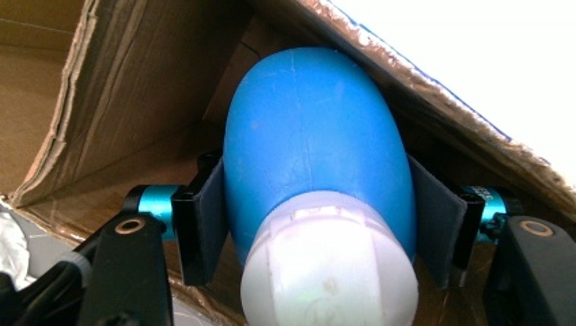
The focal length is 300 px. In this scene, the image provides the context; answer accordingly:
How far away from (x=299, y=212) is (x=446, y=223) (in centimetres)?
4.3

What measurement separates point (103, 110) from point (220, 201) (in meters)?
0.054

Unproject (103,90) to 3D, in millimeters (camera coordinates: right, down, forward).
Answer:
(-60, -24, 96)

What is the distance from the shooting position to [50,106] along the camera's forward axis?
0.465ft

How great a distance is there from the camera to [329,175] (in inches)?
3.07

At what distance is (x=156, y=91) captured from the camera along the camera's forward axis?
0.135 meters

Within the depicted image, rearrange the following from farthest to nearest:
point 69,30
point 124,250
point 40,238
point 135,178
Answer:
point 40,238 → point 69,30 → point 135,178 → point 124,250

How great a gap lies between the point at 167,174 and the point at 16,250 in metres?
1.508

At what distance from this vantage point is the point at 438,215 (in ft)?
0.271

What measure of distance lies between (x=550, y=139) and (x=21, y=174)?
0.315 m

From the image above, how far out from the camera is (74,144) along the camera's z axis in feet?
0.312

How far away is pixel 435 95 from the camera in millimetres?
68

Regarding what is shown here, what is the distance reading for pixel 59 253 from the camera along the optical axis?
121.6cm

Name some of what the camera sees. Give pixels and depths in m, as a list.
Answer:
- blue rubber bulb (315, 151): 0.080 m
- brown box walls (128, 88): 0.110 m

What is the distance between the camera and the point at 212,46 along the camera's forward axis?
17.5 centimetres

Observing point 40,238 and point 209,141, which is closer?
point 209,141

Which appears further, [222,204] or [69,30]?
[69,30]

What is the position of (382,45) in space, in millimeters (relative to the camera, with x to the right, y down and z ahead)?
(21, -26, 66)
